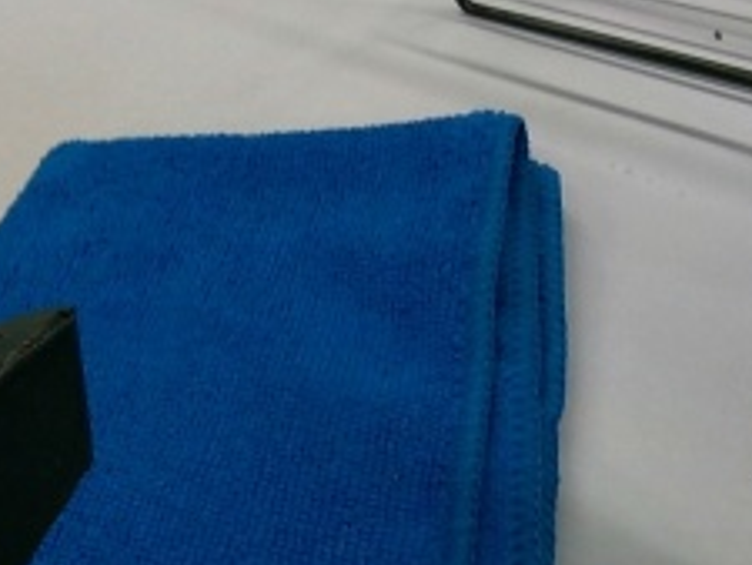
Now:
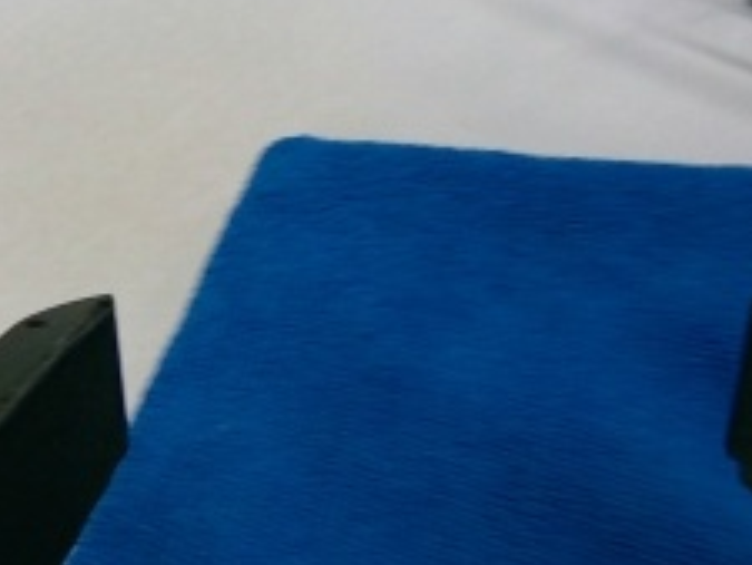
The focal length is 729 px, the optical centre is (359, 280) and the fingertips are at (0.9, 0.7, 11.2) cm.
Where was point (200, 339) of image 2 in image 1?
out of view
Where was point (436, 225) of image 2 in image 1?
[164, 194]
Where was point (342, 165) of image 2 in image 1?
[99, 158]
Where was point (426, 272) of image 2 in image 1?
[152, 230]
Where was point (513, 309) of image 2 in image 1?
[217, 251]
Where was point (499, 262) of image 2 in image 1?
[210, 217]
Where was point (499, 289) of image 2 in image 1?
[208, 237]
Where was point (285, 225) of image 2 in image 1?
[50, 208]
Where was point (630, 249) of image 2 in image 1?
[307, 195]
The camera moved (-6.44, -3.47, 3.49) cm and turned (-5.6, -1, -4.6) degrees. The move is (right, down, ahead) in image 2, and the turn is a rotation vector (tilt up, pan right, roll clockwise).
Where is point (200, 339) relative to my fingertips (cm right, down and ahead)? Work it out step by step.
Match in image 1: out of view, so can't triangulate
Estimated depth ≈ 15.6 cm
Right of the camera = (x - centre x) · depth / focal length = (200 - 359) · 15.6 / 729 = -3.4 cm
Down from the camera = (y - centre y) · depth / focal length = (339 - 280) · 15.6 / 729 = 1.3 cm
Offset = (right, down, depth) - fingertips = (-3.4, 1.3, 15.6) - (0.9, 0.7, 11.2) = (-4.3, 0.6, 4.4) cm
Between the fingers? no
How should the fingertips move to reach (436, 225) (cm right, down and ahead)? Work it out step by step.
Match in image 1: (164, 194)
Lens distortion: small
Without the rotation = (164, 194) rotated by (5.6, 1, 4.6) degrees = (185, 106)
Disparity in x = 185 - 436 = -251 px
Pixels from centre = 185 - 359 = -174 px
Depth = (focal length · move right - pixels from centre · move ahead) / disparity = (729 · (-6.44) - (-174) · 3.49) / (-251) = (-4694.76 - (-607.26)) / (-251) = -4087.5 / (-251) = 16.3 cm
Right of the camera = (x - centre x) · depth / focal length = (436 - 359) · 16.3 / 729 = 1.7 cm
Down from the camera = (y - centre y) · depth / focal length = (225 - 280) · 16.3 / 729 = -1.2 cm
Offset = (right, down, depth) - fingertips = (1.7, -1.2, 16.3) - (0.9, 0.7, 11.2) = (0.8, -1.9, 5.1) cm
Between the fingers? no
